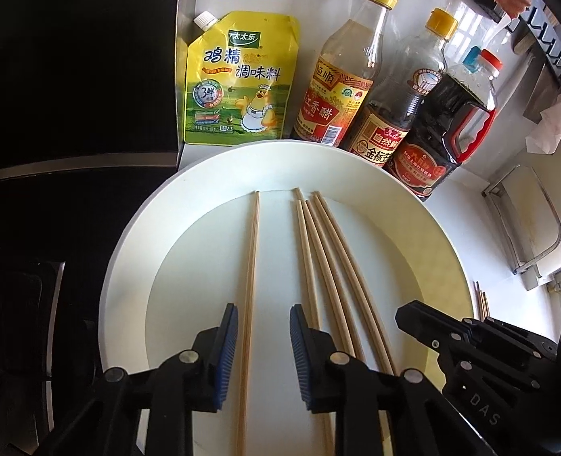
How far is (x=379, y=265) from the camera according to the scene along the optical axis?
0.23m

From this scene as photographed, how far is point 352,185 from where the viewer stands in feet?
0.79

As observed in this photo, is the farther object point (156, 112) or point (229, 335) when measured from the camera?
point (156, 112)

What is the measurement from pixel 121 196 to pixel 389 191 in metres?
0.28

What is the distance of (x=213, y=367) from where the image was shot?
71 millimetres

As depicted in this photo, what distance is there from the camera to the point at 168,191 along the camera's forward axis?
0.15 m

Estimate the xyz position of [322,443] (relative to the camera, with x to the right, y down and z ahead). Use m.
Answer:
(0.036, 0.161, 0.133)

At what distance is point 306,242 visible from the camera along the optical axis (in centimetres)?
21.6

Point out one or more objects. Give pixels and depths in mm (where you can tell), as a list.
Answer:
- large white plate (123, 261): 123 mm
- metal rack (527, 221)
- yellow seasoning pouch (238, 79): 248 mm
- black stove (2, 322)

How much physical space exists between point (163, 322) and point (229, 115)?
23.5 centimetres

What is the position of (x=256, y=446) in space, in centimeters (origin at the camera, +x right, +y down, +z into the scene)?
(-1.4, 15.2, 12.3)

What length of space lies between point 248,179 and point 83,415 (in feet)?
0.67

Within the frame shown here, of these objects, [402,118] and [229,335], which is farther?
[402,118]

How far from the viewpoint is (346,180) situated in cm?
23.8

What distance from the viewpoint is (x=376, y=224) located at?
0.840ft

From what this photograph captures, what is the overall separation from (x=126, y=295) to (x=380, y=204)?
0.24 m

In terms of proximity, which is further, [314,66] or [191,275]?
[314,66]

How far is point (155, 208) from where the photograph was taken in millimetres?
148
